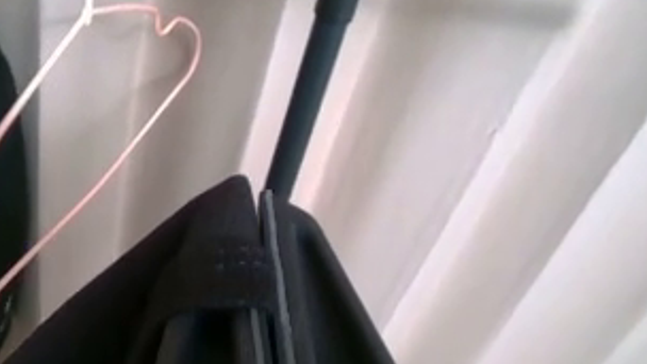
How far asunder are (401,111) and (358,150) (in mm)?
63

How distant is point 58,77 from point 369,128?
312 millimetres

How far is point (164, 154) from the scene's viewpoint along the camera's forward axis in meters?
0.699

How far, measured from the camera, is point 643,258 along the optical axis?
35.20 inches

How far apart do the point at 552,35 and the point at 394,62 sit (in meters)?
0.137

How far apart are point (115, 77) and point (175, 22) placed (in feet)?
0.340

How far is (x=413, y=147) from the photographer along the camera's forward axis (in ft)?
2.360

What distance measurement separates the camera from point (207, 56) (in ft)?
2.070

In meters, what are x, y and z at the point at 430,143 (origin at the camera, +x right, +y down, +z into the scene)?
(0.101, -0.036, 0.713)

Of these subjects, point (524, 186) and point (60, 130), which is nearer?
point (60, 130)

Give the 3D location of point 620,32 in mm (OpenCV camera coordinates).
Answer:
(266, -134, 704)

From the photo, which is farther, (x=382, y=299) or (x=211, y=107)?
(x=382, y=299)

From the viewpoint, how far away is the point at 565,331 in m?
0.945

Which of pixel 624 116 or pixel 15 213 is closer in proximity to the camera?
pixel 15 213

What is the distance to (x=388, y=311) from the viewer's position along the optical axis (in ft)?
2.595

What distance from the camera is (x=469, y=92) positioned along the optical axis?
0.684m

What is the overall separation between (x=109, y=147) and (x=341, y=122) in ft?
0.782

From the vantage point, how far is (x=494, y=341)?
0.924m

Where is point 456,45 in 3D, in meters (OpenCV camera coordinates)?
(0.115, -0.121, 0.667)

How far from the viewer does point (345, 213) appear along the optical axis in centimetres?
78.4
